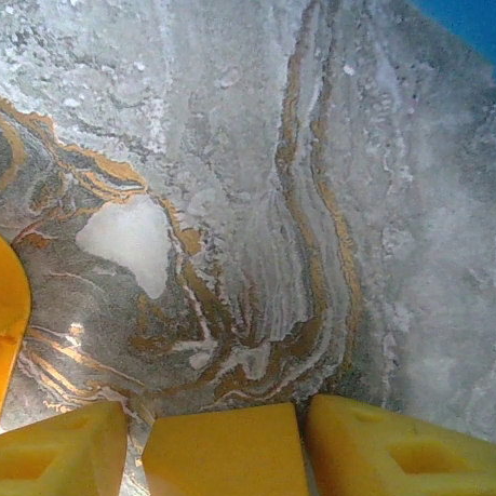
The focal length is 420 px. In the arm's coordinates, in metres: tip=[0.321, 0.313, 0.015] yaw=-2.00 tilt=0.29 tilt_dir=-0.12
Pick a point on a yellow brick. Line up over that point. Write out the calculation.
Yellow brick: at (225, 476)
Going straight down, the gripper lands at: (220, 419)
Gap right in the picture ≈ 0.004 m
Gap up in the picture ≈ -0.001 m
Picture right, in the arm's axes = (cos(yaw), sin(yaw)) = (cos(-2.00), sin(-2.00)) = (-0.416, -0.909)
Picture up, in the arm's axes = (-sin(yaw), cos(yaw)) = (0.909, -0.416)
Move = gap right × picture right + gap up × picture up = 0.004 × (-0.416, -0.909) + (-0.001) × (0.909, -0.416) = (-0.003, -0.003) m
Target = tip + move = (0.321, 0.313) + (-0.003, -0.003) = (0.318, 0.310) m
Length of the move = √((-0.003)² + (-0.003)²) = 0.004 m
Lined up before the move (within 0.02 m)? 0.004 < 0.02, so yes
